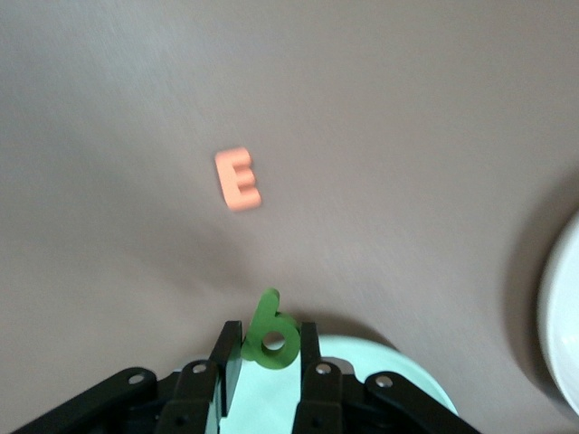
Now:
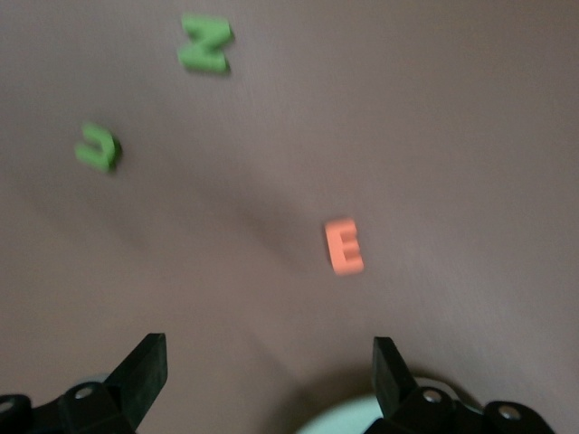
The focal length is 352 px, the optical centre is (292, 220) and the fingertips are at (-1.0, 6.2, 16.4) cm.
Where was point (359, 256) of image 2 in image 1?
[255, 188]
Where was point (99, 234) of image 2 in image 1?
out of view
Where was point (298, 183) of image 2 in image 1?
[184, 112]
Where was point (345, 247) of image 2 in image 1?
[239, 179]
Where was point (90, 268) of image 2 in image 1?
out of view
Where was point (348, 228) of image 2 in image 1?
[242, 158]
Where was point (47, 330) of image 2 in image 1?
out of view
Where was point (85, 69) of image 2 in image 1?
out of view
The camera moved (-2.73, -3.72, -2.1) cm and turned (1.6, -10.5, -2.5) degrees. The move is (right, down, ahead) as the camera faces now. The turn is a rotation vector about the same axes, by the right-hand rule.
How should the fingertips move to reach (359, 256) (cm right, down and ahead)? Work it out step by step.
In image 1: (255, 188)
Lens distortion: small
Without the rotation = (255, 188) rotated by (-1.6, 10.5, 2.5) degrees = (321, 198)
Shift in y = 198 − 256 = -58 px
Pixels from centre = 198 − 220 = -22 px
Depth = (focal length × move down − pixels from centre × move ahead) / shift = (352 × (-3.72) − (-22) × (-2.1)) / (-58) = (-1309.44 − 46.2) / (-58) = -1355.64 / (-58) = 23.4 cm
Right of the camera = (x − centre x) × depth / focal length = (359 − 292) × 23.4 / 352 = 4.5 cm
Down from the camera = (y − centre y) × depth / focal length = (256 − 220) × 23.4 / 352 = 2.4 cm
Offset = (right, down, depth) − fingertips = (4.5, 2.4, 23.4) − (-1.0, 6.2, 16.4) = (5.5, -3.8, 7.0) cm
Between the fingers? no
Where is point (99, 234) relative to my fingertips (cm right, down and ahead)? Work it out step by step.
In image 1: out of view, so can't triangulate
Depth ≈ 24.3 cm
Right of the camera = (x − centre x) × depth / focal length = (99 − 292) × 24.3 / 352 = -13.3 cm
Down from the camera = (y − centre y) × depth / focal length = (234 − 220) × 24.3 / 352 = 1.0 cm
Offset = (right, down, depth) − fingertips = (-13.3, 1.0, 24.3) − (-1.0, 6.2, 16.4) = (-12.3, -5.2, 7.9) cm
Between the fingers? no
